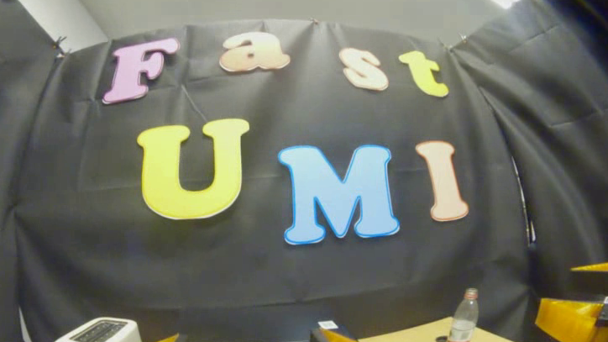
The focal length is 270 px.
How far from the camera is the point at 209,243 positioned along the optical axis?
26.14 inches

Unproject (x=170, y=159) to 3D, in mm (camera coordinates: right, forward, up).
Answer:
(-391, 725, 50)

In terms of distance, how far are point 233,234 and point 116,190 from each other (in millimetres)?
393

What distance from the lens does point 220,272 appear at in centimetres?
63.9

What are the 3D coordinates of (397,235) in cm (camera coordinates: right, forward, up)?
(29.9, 78.0, -21.2)

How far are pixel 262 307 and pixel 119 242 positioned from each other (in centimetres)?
46.0

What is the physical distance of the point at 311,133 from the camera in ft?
2.86

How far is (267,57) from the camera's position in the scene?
99.6cm

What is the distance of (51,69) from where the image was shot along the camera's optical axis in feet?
2.58

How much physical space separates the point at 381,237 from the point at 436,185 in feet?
1.02

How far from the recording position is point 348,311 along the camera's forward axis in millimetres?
662

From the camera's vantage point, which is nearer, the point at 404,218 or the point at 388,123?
the point at 404,218

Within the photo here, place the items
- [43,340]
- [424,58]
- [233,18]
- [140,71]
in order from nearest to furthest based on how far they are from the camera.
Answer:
[43,340], [140,71], [424,58], [233,18]

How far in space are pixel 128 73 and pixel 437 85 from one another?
137.0 centimetres

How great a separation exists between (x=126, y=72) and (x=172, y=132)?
1.554 feet

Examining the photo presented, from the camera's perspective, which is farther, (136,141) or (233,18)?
(233,18)

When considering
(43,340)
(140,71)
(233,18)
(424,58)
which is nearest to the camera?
(43,340)

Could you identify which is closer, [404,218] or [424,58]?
[404,218]

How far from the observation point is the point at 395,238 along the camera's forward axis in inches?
30.53

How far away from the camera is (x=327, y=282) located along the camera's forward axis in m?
0.69

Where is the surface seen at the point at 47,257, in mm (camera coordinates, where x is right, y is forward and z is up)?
(-789, 506, -275)

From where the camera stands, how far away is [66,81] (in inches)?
31.55

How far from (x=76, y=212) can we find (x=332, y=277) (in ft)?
2.67
